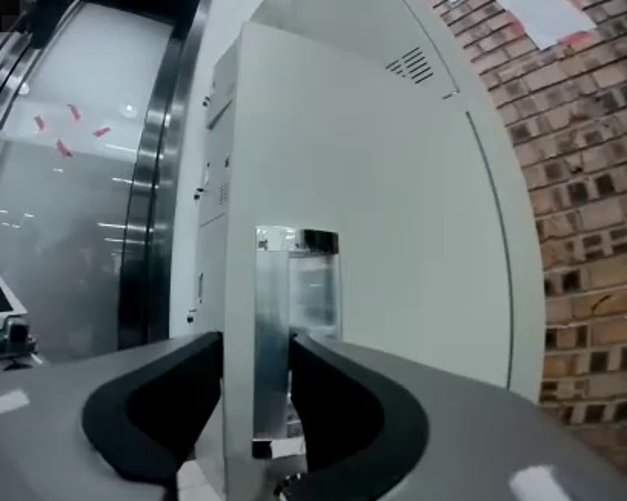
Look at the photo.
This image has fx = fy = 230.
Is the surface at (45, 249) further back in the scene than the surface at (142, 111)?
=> no
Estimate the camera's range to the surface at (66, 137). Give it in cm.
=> 60.6 cm
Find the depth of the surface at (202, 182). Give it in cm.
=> 85.6 cm
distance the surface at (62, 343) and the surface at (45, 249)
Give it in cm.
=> 39.9 cm
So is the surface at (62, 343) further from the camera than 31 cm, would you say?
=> yes
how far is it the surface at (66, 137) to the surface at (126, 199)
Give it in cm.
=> 44.9 cm
